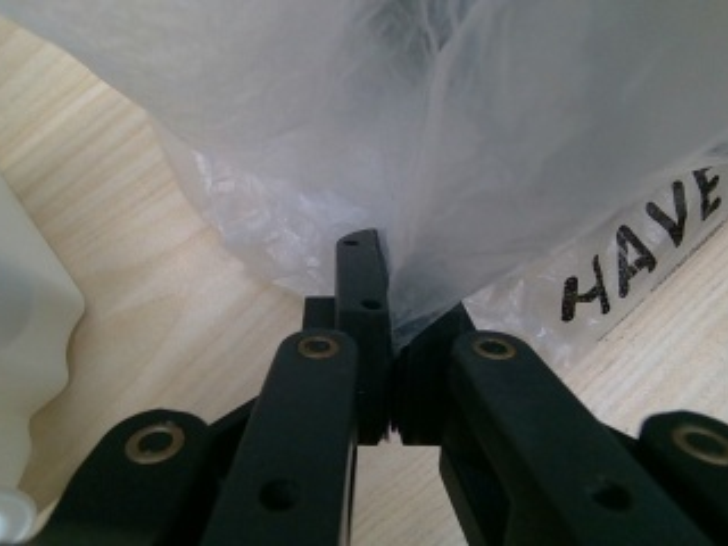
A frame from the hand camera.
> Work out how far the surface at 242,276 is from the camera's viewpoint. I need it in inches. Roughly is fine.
6
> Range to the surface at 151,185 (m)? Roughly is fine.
0.15
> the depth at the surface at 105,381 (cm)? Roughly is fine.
13
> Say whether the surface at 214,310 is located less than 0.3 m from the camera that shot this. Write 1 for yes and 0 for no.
1
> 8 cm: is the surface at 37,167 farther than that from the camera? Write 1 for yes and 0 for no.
1
